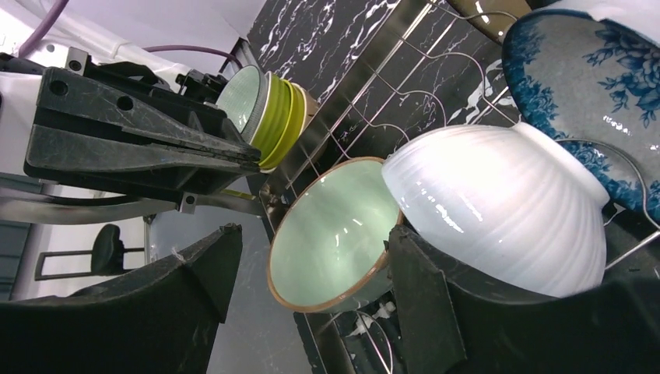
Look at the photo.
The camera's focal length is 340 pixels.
Question: What's the left-right separation from the fingertips to the pale green bowl @ (328, 255)?
Answer: right: 0.7 centimeters

Question: From fingertips to the white ribbed bowl @ (500, 199), what's the distance?
Answer: 7.9 centimeters

Question: How far to go forward till I'm level with the pale green bowl @ (328, 255)?
Answer: 5.1 centimeters

